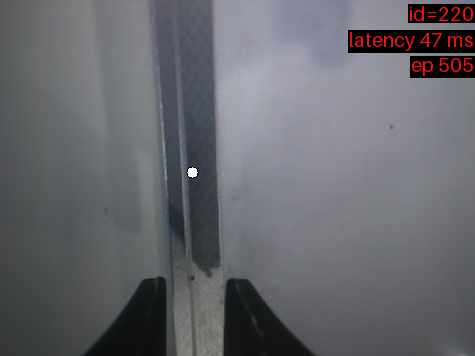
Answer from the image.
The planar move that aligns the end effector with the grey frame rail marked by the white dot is 0.001m to the left and 0.029m up.
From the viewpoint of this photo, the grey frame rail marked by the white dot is 0.140m away.
